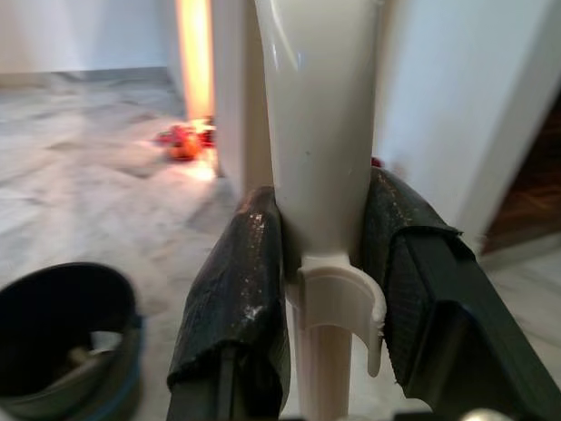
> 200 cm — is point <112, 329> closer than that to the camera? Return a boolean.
true
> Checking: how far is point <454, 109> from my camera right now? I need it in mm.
about 897 mm
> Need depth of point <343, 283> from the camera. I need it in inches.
about 2.8 in
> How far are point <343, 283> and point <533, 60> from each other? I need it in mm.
about 920 mm
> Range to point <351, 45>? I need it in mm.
about 63 mm
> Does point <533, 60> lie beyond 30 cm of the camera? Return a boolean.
true
